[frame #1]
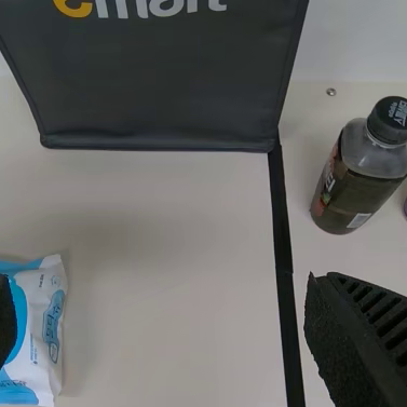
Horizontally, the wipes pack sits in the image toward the left.
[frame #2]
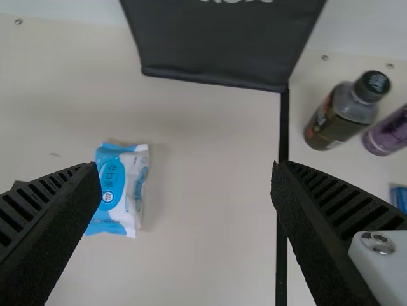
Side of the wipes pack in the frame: left.
